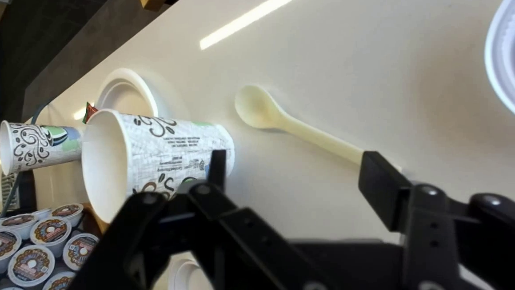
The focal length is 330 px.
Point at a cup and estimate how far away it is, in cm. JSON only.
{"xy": [146, 153], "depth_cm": 23.6}
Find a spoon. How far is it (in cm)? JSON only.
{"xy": [261, 112], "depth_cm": 28.6}
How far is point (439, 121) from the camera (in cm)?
19.0
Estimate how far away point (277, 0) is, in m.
0.270
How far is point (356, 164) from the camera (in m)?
0.227
